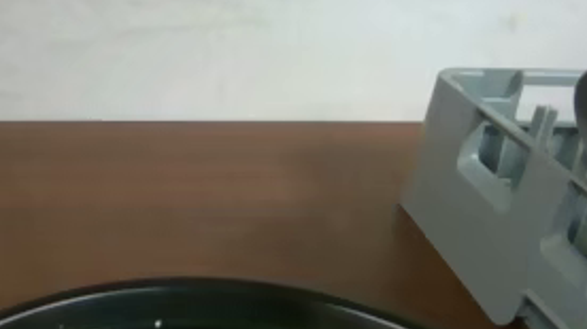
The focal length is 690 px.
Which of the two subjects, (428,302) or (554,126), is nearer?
(428,302)

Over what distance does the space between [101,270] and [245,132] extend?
0.25m

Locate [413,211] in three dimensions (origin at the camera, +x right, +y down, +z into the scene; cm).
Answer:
(8.5, 3.5, 51.8)

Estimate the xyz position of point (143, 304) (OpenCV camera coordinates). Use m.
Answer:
(-0.080, 0.075, 0.356)

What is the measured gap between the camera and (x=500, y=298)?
0.41 metres

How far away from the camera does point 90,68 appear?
1.897 ft

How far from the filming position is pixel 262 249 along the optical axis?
45.3cm

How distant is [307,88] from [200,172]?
0.511ft

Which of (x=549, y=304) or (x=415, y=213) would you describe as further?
(x=415, y=213)

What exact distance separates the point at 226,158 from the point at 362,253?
15.5 cm

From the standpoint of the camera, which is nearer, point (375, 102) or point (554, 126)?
point (554, 126)

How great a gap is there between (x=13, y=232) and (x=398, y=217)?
0.27 meters

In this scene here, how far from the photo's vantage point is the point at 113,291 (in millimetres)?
352

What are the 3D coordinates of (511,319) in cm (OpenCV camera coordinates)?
(12.0, 8.8, 40.2)

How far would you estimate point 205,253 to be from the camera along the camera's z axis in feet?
1.44

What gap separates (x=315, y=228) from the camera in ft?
1.60

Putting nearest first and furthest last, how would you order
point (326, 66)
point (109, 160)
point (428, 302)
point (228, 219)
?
point (428, 302)
point (228, 219)
point (109, 160)
point (326, 66)

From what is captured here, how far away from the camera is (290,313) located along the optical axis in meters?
0.37

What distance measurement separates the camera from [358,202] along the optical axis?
53.1cm

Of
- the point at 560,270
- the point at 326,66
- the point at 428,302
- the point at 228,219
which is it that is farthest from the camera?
the point at 326,66

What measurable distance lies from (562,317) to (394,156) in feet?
0.89

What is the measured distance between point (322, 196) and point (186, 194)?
10.4cm

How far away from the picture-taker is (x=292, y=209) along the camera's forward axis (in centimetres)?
51.0
